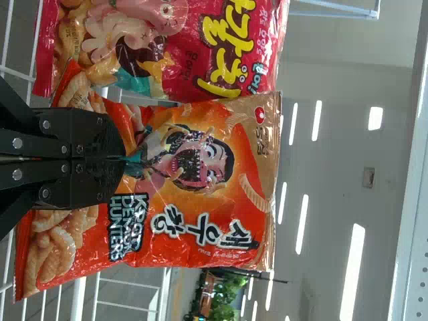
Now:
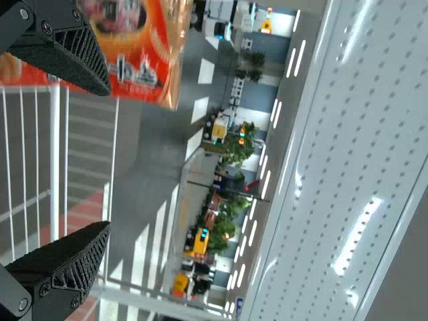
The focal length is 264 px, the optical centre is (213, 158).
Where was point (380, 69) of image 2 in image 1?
out of view
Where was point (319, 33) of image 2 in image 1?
[406, 161]
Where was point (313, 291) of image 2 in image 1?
out of view
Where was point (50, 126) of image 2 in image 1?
[71, 286]
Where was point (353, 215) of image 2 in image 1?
out of view
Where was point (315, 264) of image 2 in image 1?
out of view
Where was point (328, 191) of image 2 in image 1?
out of view
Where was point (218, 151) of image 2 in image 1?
hidden
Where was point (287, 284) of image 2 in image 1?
out of view
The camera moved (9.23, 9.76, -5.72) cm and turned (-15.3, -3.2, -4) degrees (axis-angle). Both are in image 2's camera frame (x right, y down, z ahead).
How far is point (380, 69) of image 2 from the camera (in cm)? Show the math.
Same point in image 1: out of view, so can't triangulate
Depth ≈ 31.7 cm
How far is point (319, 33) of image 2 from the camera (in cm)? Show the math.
Same point in image 1: (406, 161)
Lens distortion: small
With the camera's turn undone = (406, 161) rotated by (15.3, 3.2, 4) degrees = (437, 103)
Disparity in x = 437 - 319 = 118 px
Pixels from centre = 437 - 213 = 224 px
Depth = (focal length × move right - pixels from centre × move ahead) / disparity = (264 × 9.23 - 224 × (-5.72)) / 118 = (2436.72 - (-1281.28)) / 118 = 3718 / 118 = 31.5 cm
